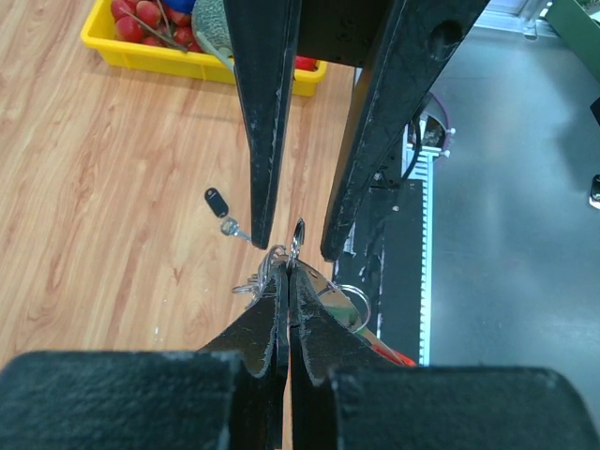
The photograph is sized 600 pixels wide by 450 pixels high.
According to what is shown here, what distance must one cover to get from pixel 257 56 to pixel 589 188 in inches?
26.44

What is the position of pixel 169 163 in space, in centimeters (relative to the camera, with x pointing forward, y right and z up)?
(59.2, -19.2, 9.0)

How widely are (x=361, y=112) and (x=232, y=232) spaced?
45.5 cm

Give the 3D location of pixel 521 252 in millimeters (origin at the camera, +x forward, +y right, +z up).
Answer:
(566, 308, -39)

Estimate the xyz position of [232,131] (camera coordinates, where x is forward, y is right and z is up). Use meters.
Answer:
(0.619, -0.103, 0.142)

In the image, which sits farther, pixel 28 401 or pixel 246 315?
pixel 246 315

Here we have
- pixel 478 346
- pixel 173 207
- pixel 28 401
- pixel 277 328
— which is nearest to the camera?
pixel 28 401

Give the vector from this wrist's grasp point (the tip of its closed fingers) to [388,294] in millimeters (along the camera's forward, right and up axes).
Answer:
(384, 120, -73)

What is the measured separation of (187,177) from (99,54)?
0.929 feet

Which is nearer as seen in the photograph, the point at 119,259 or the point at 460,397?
the point at 460,397

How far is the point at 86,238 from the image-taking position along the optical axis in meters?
0.543

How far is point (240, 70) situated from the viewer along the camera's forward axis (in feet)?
0.361

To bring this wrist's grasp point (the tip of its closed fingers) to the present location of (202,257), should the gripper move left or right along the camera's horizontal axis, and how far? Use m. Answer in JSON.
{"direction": "left", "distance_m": 0.128}

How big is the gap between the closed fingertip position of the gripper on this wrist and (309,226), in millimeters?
419

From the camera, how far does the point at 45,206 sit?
1.826 feet

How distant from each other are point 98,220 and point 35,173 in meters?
0.127

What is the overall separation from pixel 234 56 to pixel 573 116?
2.399 ft

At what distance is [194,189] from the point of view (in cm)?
57.9

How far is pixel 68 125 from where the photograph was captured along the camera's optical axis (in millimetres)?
608

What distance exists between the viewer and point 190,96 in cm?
64.0

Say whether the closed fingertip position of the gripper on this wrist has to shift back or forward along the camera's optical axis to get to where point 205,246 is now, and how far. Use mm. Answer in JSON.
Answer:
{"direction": "forward", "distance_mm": 399}

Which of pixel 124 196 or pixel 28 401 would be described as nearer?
pixel 28 401

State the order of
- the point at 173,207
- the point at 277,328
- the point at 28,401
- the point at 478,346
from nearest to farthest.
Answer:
the point at 28,401, the point at 277,328, the point at 478,346, the point at 173,207

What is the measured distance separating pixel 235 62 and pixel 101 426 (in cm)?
9.9

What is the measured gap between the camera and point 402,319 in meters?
0.522

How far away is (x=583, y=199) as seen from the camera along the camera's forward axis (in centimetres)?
60.3

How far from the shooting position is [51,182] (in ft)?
1.874
